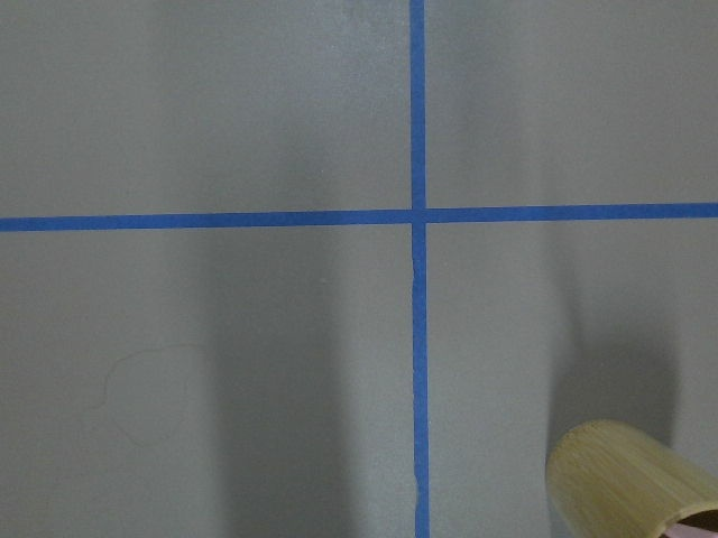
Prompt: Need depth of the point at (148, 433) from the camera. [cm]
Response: About 37.3 centimetres

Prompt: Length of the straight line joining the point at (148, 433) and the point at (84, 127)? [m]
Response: About 0.225 metres

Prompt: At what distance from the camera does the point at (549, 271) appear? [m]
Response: About 0.354 metres

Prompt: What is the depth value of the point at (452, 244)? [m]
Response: About 0.358 metres

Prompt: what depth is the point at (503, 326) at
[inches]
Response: About 14.0 inches

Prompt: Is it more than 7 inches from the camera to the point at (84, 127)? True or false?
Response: True

